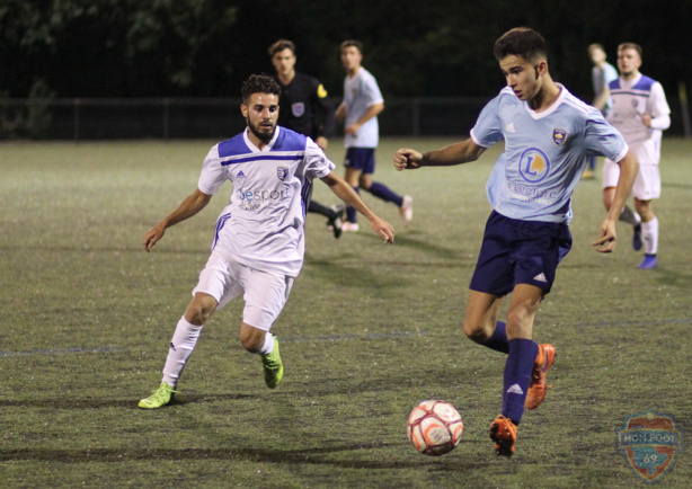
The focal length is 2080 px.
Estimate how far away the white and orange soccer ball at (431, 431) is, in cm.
882.0
